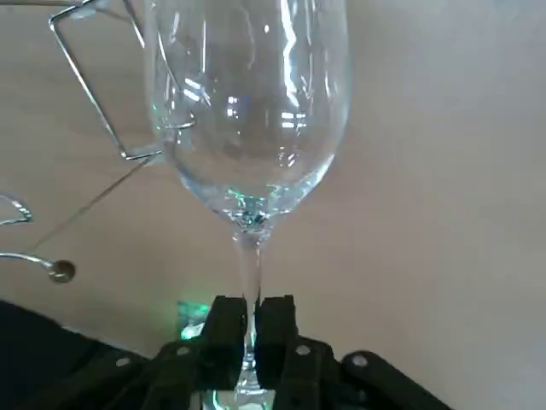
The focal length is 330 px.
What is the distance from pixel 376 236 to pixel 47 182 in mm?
560

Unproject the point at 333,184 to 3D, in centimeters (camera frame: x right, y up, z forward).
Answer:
(7.9, 3.2, 44.8)

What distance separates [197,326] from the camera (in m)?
0.692

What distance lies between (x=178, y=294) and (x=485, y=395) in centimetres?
60.8

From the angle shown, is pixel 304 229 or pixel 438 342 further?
pixel 438 342

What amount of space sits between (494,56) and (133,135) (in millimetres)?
456

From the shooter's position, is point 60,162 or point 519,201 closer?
point 519,201

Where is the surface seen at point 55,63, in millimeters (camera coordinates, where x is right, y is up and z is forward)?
(-300, 198, 446)

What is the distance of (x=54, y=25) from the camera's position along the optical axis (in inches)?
16.45

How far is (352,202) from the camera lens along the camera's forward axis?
1.494 feet

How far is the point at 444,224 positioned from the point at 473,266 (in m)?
0.086

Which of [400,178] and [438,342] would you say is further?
[438,342]

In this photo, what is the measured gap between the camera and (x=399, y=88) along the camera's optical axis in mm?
366

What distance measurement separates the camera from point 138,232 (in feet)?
1.925

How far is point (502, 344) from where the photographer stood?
0.528m

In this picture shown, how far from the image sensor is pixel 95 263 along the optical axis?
2.182ft

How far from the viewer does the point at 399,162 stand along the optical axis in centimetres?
41.0
